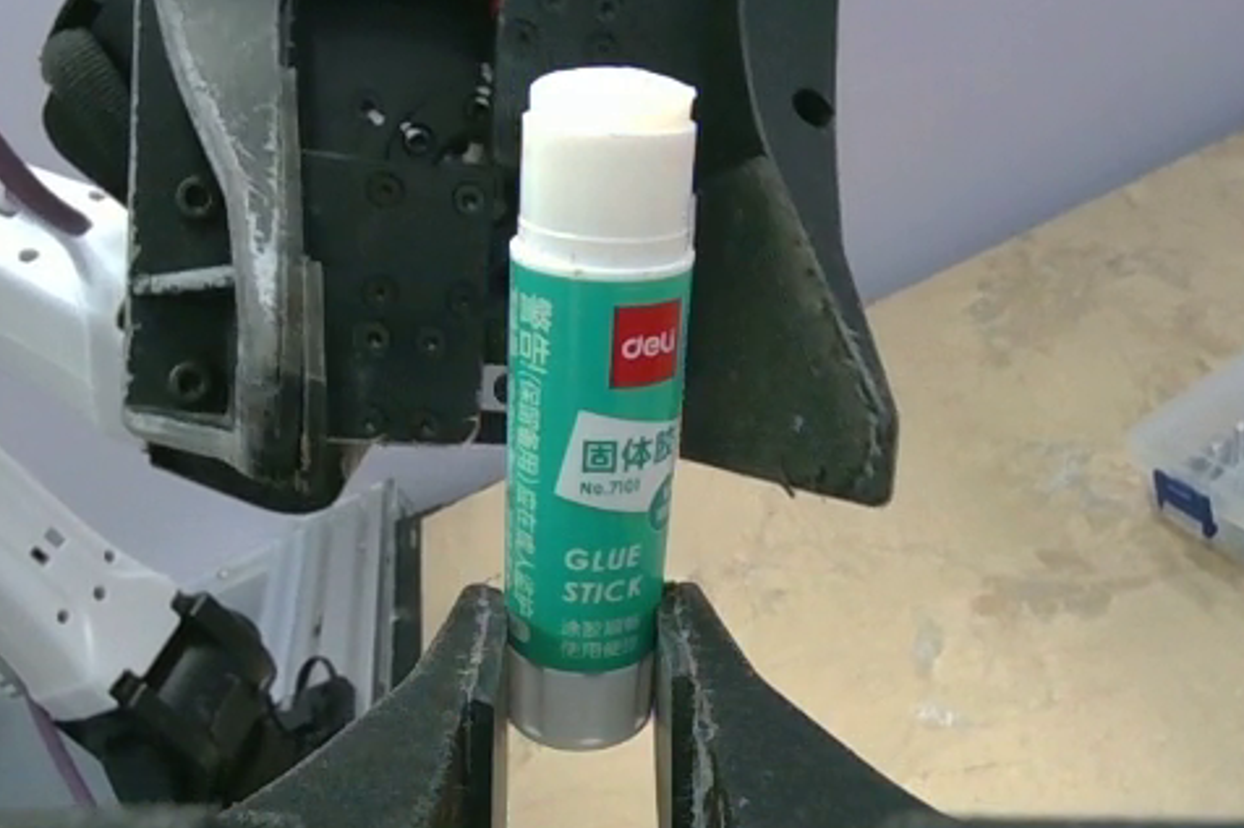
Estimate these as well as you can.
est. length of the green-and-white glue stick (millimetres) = 75
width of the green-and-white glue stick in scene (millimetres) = 18
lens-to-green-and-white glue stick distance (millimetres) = 109
